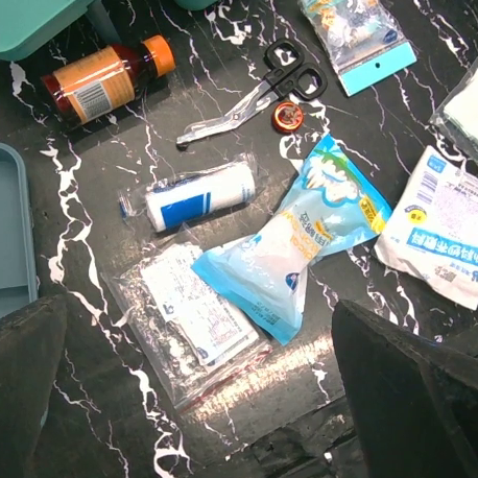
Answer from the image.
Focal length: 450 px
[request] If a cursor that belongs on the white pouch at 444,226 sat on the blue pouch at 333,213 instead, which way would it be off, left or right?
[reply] left
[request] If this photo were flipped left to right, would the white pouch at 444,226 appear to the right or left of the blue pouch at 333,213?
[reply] left
